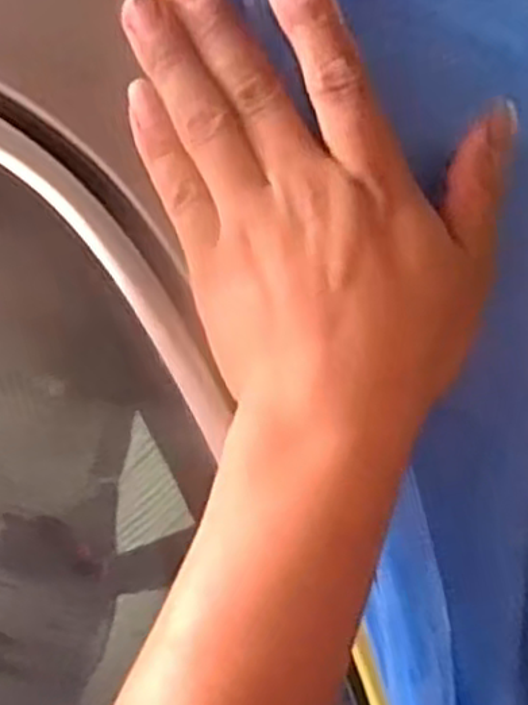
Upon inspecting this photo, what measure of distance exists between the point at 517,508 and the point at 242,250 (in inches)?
5.85

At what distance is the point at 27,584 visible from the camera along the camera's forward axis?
45.98 inches

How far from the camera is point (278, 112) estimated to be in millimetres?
314

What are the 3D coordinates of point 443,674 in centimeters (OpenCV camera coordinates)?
(7.2, 12.9, 34.8)

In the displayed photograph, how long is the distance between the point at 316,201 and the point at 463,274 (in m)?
0.055

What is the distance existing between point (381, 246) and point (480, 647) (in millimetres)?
170

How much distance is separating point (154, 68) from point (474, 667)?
0.256 meters

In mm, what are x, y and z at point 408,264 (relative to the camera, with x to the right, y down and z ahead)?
(45, -27, 296)

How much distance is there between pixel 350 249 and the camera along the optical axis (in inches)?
11.53

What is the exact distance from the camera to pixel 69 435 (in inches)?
53.18

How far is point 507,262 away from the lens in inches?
13.41

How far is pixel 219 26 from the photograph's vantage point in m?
0.317

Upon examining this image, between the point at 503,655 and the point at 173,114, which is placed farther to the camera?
the point at 503,655

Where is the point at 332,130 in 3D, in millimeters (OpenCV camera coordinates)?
(22, -70, 308)

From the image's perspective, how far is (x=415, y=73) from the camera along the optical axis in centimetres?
34.3

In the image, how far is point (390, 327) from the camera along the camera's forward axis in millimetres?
289

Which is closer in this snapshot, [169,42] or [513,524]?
[169,42]

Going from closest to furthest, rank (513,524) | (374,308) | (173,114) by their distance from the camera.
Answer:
1. (374,308)
2. (173,114)
3. (513,524)

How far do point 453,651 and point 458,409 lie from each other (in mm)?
97

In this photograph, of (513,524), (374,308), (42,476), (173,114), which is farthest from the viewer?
(42,476)

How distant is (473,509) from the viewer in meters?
0.348

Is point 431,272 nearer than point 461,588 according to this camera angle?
Yes

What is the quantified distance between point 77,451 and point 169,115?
1087 mm
